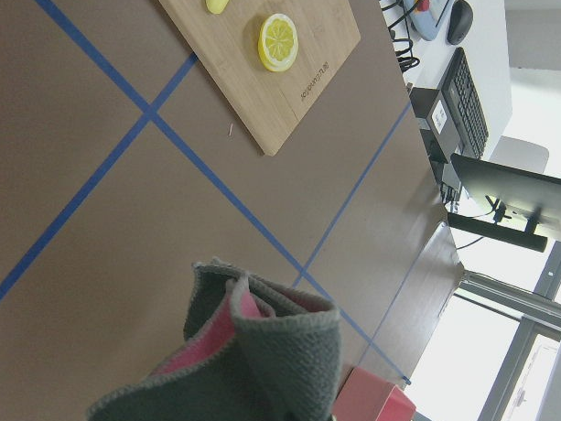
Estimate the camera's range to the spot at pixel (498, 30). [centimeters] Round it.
131 centimeters or so.
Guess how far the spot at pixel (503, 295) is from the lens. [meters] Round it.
About 1.34 meters.
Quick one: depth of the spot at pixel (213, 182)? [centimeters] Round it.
Looks like 53 centimeters.
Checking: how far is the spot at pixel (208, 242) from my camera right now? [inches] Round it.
Roughly 22 inches.
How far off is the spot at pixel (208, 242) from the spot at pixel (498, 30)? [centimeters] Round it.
Around 123 centimeters.
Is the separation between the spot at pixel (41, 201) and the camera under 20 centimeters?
No
